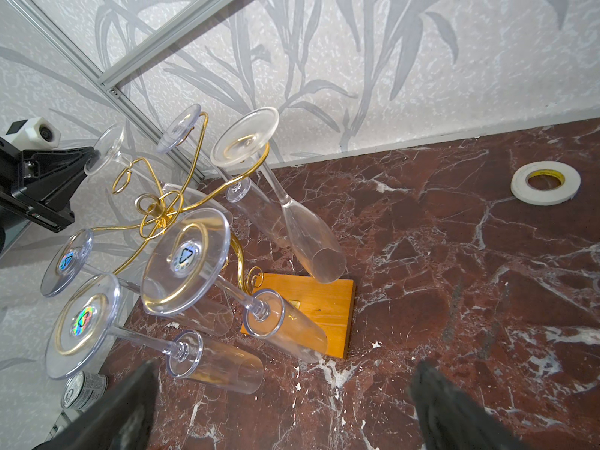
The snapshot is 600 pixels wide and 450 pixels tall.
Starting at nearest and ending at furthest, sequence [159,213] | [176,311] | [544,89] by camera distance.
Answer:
[176,311]
[159,213]
[544,89]

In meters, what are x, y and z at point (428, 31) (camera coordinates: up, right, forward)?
(0.301, 0.210, 0.439)

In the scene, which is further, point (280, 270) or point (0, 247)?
point (280, 270)

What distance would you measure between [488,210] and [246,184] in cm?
39.0

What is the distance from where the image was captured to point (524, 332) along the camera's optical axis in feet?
1.114

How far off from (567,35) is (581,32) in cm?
1.3

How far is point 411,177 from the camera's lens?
1.744ft

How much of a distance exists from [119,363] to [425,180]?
844 mm

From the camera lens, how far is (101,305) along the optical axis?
0.175m

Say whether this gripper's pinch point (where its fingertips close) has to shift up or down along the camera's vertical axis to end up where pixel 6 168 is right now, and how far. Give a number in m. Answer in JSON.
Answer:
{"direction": "up", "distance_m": 0.111}

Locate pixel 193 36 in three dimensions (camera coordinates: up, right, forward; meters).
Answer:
(0.388, -0.236, 0.540)

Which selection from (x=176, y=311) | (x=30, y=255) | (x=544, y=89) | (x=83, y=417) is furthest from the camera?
(x=30, y=255)

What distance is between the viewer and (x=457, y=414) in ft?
0.236

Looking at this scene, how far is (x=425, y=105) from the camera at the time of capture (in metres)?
0.540

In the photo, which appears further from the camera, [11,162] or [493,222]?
[493,222]

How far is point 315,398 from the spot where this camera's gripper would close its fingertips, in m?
0.368

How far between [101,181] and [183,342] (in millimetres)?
696

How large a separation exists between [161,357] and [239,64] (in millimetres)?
669

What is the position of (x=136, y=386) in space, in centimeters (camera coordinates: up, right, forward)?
(-4.8, -5.2, 7.6)

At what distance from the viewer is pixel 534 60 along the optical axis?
1.432 ft

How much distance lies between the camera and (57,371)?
0.518 ft

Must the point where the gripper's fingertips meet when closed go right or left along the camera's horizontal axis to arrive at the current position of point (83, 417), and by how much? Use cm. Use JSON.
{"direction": "left", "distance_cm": 5.0}

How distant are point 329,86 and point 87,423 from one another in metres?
0.612

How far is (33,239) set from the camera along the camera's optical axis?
23.07 inches

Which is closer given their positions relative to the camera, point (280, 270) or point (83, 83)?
point (280, 270)

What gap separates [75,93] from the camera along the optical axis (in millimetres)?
655

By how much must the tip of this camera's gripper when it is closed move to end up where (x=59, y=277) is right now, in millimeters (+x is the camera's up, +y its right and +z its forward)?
(3, -229, 137)
